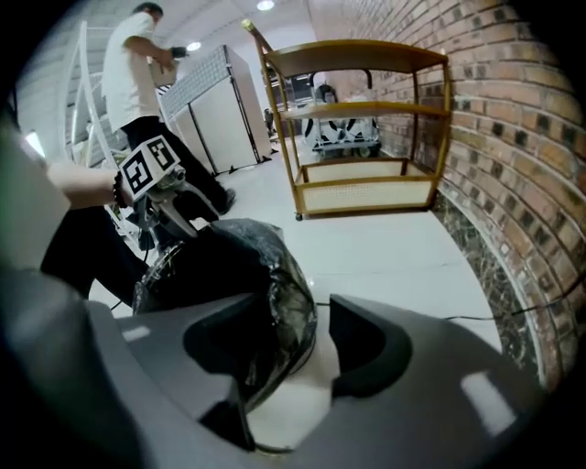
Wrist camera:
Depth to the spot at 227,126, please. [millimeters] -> 1637 millimeters
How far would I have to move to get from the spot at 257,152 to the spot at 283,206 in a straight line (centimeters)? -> 154.0 centimeters
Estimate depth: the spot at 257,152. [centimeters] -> 189.1 centimeters
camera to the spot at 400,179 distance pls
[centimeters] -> 46.5 centimeters
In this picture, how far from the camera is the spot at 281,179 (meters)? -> 1.208 meters
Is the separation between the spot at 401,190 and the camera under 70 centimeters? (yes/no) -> Yes
